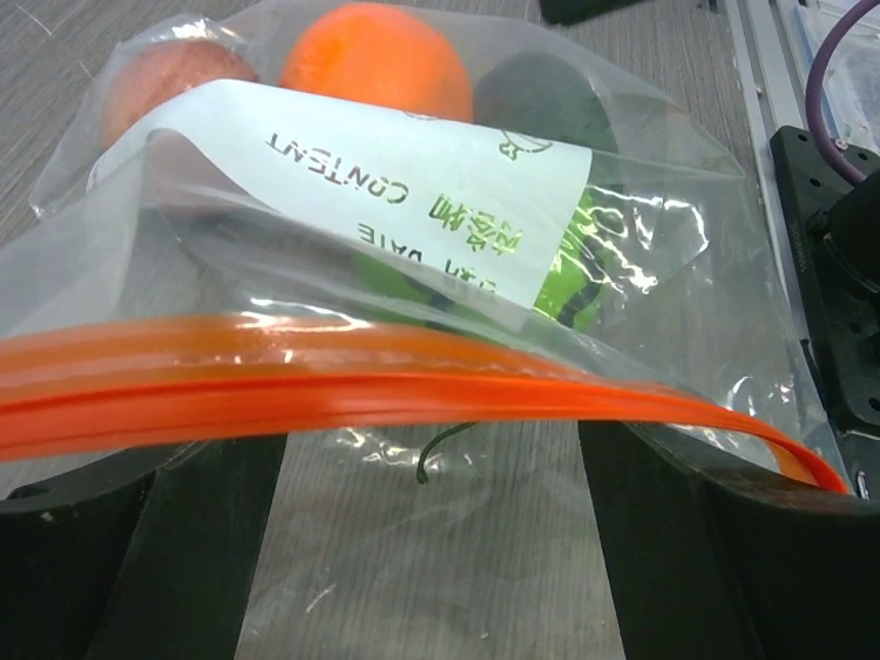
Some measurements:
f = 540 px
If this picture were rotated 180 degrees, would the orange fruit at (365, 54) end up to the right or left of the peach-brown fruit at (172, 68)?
Left

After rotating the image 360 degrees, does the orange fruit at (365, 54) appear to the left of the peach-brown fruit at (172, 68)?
No

